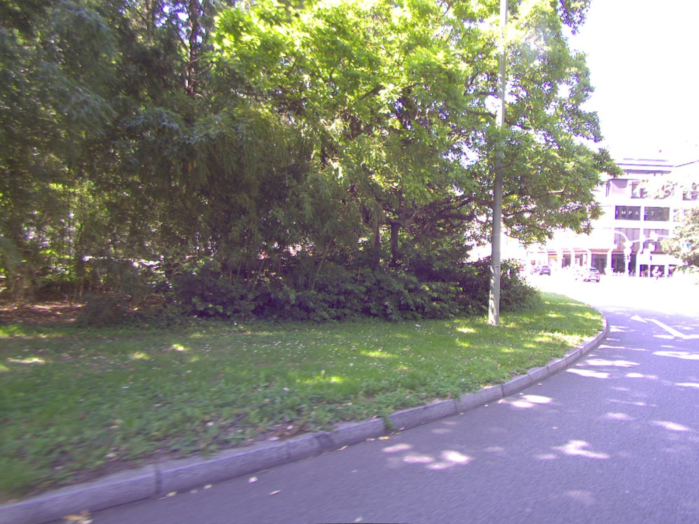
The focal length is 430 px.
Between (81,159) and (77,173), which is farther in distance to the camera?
(77,173)

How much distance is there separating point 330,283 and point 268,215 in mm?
1906

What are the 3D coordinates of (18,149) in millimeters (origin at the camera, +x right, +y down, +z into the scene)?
(-5018, -1647, 6730)

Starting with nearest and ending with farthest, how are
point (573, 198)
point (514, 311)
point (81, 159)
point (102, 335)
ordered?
point (102, 335) → point (81, 159) → point (514, 311) → point (573, 198)

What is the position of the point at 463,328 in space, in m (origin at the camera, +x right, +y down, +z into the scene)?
(2.26, 1.26, 8.39)

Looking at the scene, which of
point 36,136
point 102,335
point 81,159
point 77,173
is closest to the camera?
point 102,335

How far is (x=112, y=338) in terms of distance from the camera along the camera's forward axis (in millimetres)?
6178

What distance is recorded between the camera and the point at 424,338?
7473 mm

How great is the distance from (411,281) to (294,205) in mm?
3235

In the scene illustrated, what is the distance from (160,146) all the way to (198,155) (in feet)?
2.68

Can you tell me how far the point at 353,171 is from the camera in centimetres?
836

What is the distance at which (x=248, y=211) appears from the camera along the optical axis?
28.5 ft

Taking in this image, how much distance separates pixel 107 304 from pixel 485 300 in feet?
28.6

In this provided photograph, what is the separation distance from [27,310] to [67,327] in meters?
1.61

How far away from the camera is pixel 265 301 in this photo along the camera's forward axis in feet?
30.2

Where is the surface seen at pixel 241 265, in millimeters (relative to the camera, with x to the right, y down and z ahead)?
(-2406, 81, 9704)

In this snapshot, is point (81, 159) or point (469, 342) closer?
point (469, 342)

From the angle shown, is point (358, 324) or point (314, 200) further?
point (314, 200)

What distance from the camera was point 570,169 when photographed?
8115 mm

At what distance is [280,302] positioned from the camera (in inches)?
349

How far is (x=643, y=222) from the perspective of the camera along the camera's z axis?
2570 inches

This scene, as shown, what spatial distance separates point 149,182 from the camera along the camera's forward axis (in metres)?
7.87

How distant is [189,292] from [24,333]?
2.63m
